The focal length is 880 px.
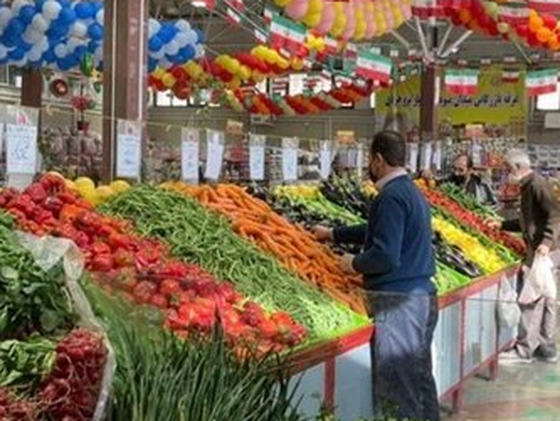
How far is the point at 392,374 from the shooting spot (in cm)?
316

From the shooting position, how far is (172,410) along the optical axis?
2.21 meters

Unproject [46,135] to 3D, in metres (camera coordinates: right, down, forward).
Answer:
(-2.61, -0.85, 10.35)

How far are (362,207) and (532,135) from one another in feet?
73.0

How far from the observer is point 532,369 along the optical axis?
9.38ft

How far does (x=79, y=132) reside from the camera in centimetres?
1107

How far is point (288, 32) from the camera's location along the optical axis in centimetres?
1124

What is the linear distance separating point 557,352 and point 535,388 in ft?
0.76

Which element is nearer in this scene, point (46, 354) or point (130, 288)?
point (46, 354)

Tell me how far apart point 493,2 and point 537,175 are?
11.1ft

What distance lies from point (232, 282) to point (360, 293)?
23.1 inches

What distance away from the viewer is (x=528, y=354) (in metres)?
2.76

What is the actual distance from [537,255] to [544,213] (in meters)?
0.52

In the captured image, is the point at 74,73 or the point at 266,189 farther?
the point at 74,73

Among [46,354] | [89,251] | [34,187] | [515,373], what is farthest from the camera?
[34,187]

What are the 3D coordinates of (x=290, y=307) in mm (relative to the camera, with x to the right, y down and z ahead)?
(51, 432, 3982)

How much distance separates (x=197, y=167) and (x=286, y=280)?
8.02ft

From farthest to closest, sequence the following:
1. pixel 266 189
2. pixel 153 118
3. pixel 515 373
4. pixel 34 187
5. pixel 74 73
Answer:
pixel 153 118
pixel 74 73
pixel 266 189
pixel 34 187
pixel 515 373

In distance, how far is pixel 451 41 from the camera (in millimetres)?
18987

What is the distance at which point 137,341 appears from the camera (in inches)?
96.4

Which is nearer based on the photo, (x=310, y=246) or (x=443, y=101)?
(x=310, y=246)

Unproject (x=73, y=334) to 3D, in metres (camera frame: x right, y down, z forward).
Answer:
(-0.49, 0.30, 2.21)

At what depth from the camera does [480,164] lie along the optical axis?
1708 centimetres
